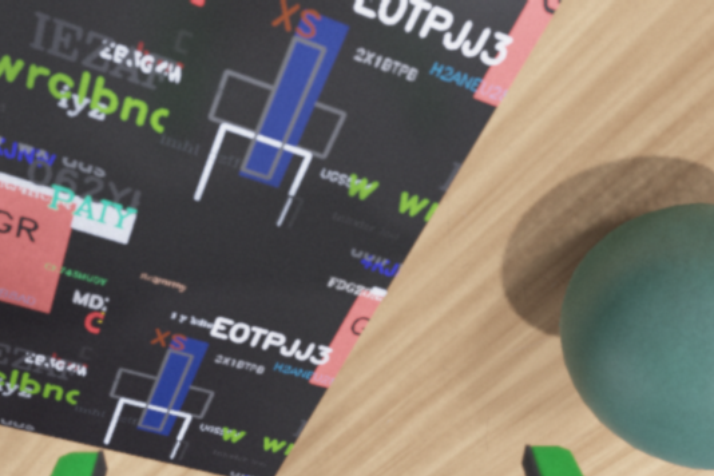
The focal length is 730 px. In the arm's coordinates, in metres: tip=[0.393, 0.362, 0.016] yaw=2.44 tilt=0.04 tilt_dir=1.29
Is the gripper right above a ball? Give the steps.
Ball: at (657, 334)
Going straight down, the gripper lands at: (306, 249)
Gap right in the picture ≈ 0.077 m
Gap up in the picture ≈ -0.002 m
Picture right, in the arm's axes = (cos(yaw), sin(yaw)) = (cos(2.44), sin(2.44)) = (-0.764, 0.645)
Picture up, in the arm's axes = (-sin(yaw), cos(yaw)) = (-0.645, -0.764)
Move = gap right × picture right + gap up × picture up = 0.077 × (-0.764, 0.645) + (-0.002) × (-0.645, -0.764) = (-0.058, 0.051) m
Goal = tip + move = (0.393, 0.362) + (-0.058, 0.051) = (0.335, 0.413) m
Length of the move = √((-0.058)² + 0.051²) = 0.077 m
Lined up (within 0.02 m)? 0.077 ≥ 0.02, so no
